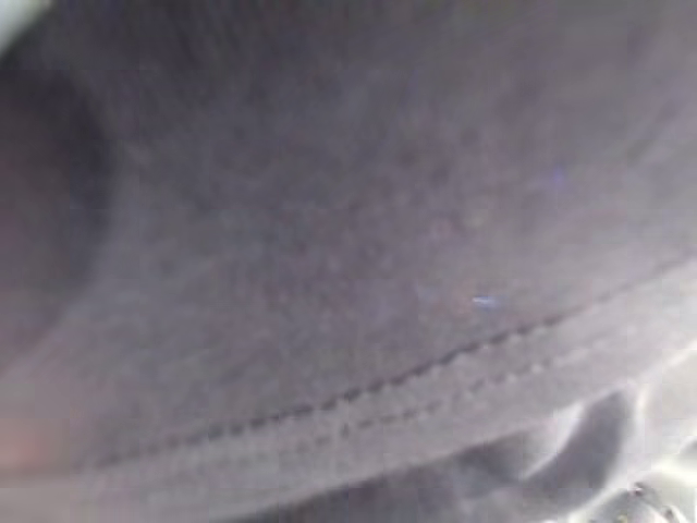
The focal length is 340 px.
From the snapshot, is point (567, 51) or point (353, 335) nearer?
point (567, 51)

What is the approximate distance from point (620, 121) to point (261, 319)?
6.4 centimetres

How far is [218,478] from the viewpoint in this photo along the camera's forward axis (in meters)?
0.06

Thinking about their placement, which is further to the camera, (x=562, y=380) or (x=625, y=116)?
(x=562, y=380)

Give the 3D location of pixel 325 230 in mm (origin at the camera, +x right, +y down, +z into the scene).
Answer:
(-6, -9, 59)

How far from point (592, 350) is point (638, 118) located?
41mm

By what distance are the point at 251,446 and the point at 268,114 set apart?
0.06m

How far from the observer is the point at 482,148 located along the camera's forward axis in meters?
0.05

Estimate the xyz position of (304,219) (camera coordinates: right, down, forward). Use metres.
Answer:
(-0.009, -0.011, 0.058)

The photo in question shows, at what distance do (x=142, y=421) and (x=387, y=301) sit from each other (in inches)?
1.88

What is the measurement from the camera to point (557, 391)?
0.226 ft

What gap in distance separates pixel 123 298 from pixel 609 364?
90 millimetres

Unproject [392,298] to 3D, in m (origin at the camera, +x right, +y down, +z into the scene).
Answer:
(0.007, 0.003, 0.064)

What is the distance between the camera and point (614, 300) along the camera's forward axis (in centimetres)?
6.3

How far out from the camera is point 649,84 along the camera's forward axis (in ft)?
0.15

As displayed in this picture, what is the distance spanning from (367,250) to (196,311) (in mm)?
32

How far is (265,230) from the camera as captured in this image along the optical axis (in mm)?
58

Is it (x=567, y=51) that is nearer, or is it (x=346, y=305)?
(x=567, y=51)

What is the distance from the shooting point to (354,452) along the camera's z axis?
6.9cm

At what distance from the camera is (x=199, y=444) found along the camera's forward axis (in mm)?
63

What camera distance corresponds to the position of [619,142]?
4.9cm
